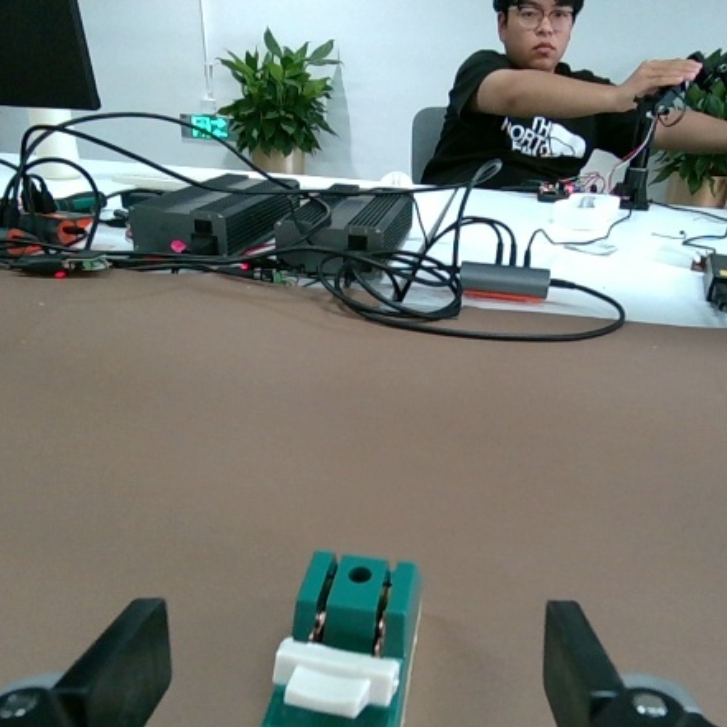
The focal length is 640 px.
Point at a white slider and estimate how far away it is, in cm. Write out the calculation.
Location: (327, 680)
Endpoints: (275, 669), (394, 693)
Span in pixels = sqrt((394 - 275)**2 + (693 - 669)**2) = 121 px
True span ~ 3.8 cm
Distance from the camera = focal length * true span / span in pixels = 640 * 3.8 / 121 = 20.1 cm
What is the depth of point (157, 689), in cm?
14.5
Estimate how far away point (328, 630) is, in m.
0.229
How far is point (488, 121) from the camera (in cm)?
154.1
